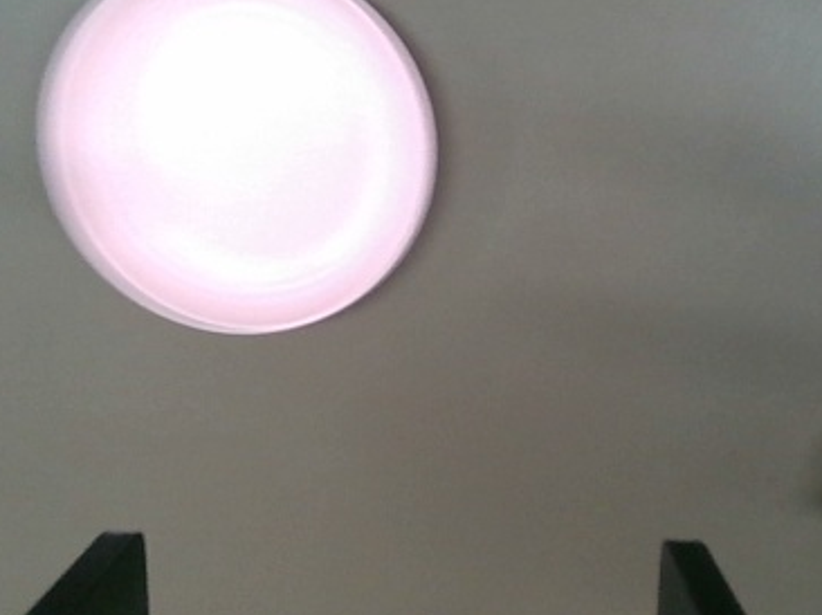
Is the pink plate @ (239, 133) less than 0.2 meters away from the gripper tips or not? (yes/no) no
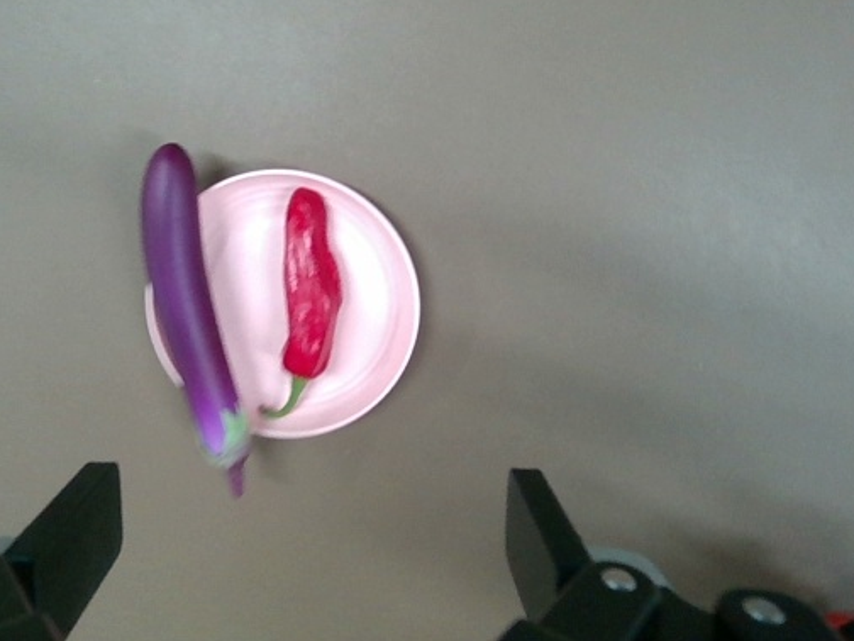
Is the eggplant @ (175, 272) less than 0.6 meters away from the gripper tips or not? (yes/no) yes
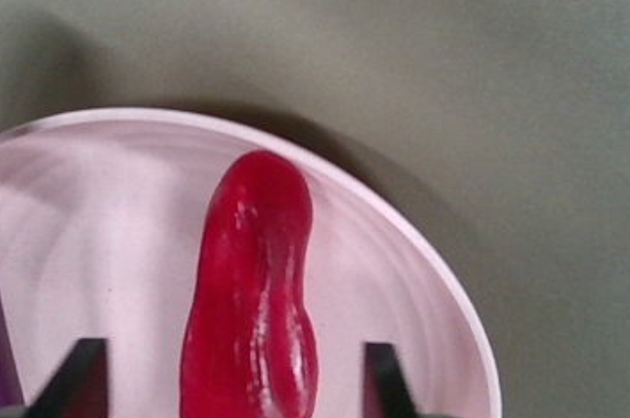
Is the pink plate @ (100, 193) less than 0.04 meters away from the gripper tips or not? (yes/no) no
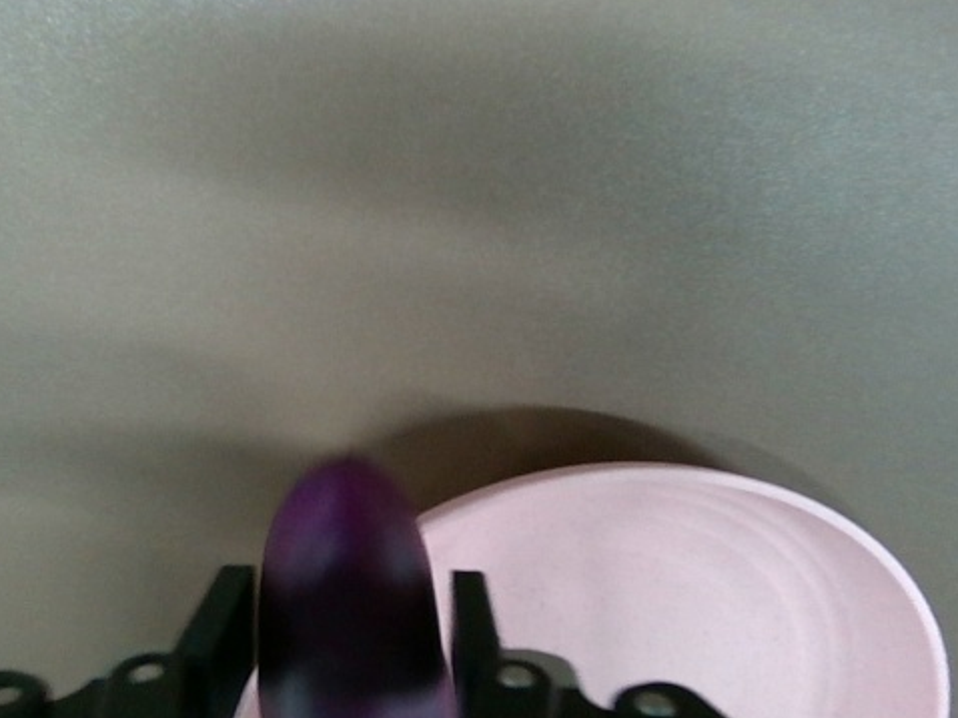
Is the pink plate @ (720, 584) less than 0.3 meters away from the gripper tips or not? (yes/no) yes
